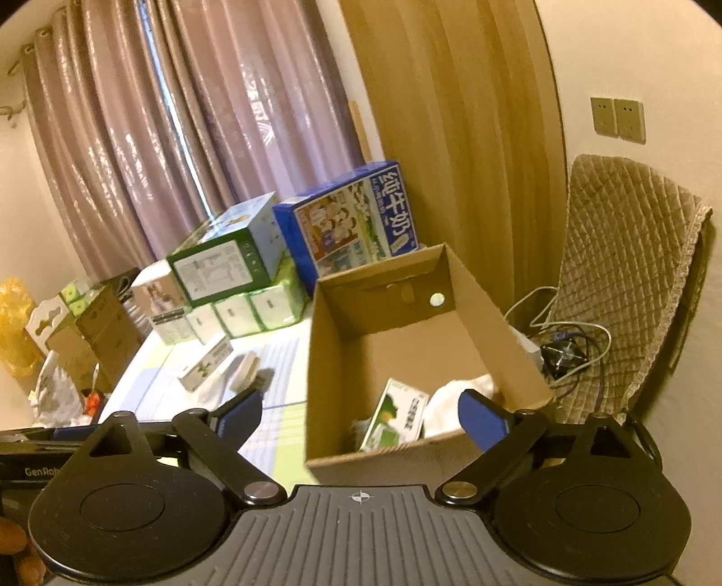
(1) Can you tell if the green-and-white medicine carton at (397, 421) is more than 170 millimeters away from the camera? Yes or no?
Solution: yes
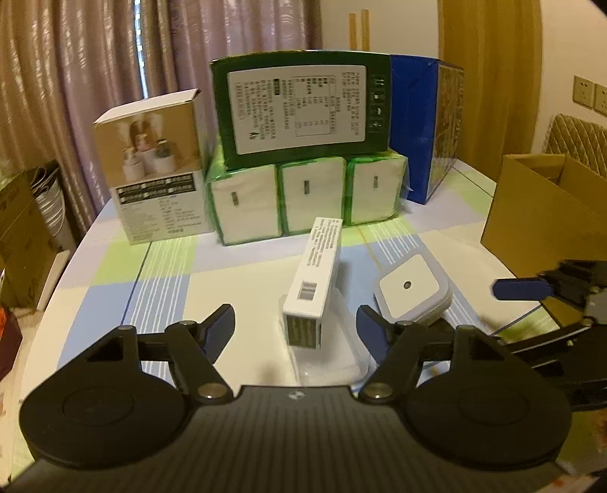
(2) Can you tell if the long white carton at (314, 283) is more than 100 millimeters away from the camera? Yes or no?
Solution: yes
